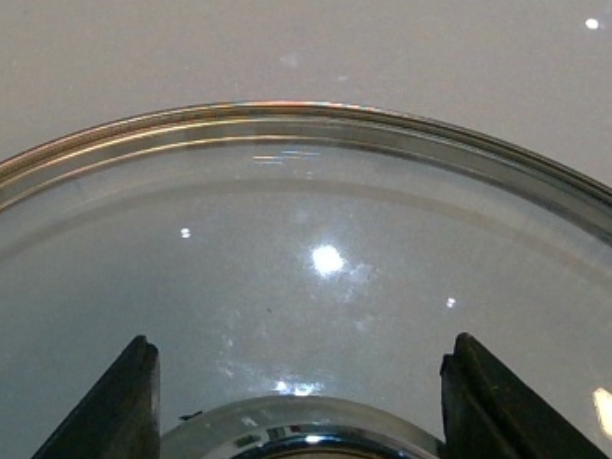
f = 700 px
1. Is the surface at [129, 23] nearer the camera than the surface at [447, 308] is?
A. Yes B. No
B
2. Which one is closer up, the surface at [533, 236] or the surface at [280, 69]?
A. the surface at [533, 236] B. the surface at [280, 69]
A
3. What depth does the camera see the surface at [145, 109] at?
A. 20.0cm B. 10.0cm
A
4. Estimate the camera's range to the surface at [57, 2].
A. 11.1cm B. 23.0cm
B
